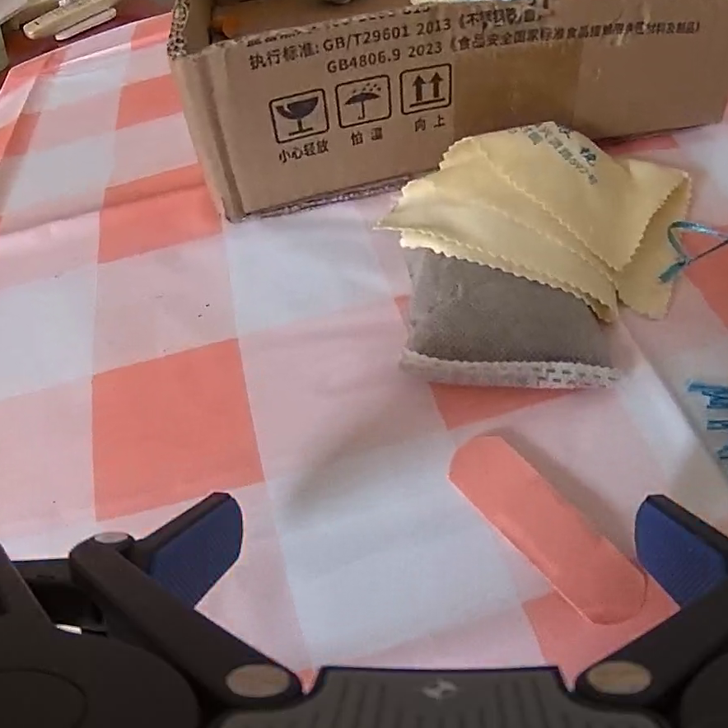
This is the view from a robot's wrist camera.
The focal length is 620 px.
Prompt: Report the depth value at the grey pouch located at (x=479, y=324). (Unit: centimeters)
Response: 18.4 cm.

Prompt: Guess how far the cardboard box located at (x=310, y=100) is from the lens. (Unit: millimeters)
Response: 200 mm.

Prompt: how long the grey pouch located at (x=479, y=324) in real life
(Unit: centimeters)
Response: 6.1 cm.

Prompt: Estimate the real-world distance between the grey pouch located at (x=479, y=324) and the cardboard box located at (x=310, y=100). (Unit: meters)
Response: 0.099 m.

